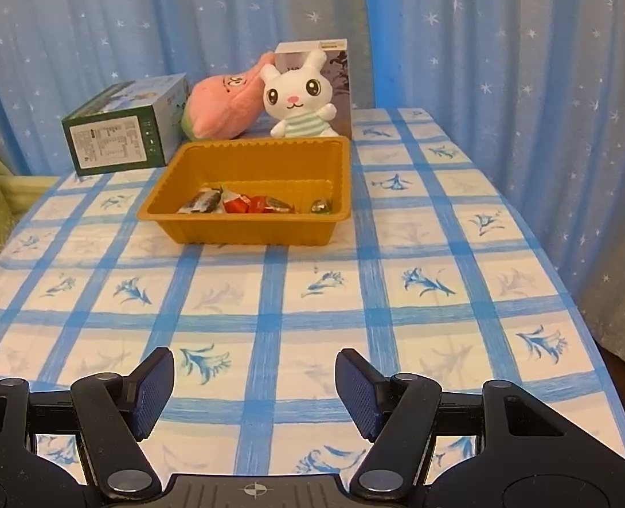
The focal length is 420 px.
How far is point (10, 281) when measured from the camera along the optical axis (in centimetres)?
53.1

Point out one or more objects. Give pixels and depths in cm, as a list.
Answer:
- small box (336, 67): 74.4 cm
- green box (124, 133): 74.8 cm
- pink plush (222, 105): 79.1 cm
- white bunny plush (302, 99): 71.0 cm
- orange tray (250, 231): 55.1 cm
- blue-and-white checked cloth (313, 294): 49.6 cm

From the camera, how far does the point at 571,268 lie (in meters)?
1.149

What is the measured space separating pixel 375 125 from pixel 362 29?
0.238 meters

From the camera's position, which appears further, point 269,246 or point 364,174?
point 364,174

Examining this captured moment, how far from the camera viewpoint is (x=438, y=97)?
961mm

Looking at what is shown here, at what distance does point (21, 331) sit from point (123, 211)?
0.279 meters

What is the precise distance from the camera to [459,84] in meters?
0.912

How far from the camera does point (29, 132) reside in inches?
50.72

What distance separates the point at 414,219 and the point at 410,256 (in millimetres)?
87

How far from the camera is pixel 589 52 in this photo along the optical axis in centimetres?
78.6

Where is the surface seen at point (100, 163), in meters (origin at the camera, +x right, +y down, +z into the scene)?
(-0.425, -0.186, 0.780)

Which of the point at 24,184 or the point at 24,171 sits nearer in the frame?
the point at 24,184

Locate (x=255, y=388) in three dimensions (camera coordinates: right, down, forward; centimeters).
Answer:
(-5.2, 12.9, 39.3)

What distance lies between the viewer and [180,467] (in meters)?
0.324

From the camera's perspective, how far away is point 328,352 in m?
0.427

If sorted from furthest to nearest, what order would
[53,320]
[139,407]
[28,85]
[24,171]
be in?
[24,171] > [28,85] > [53,320] > [139,407]

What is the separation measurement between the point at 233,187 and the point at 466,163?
417 millimetres
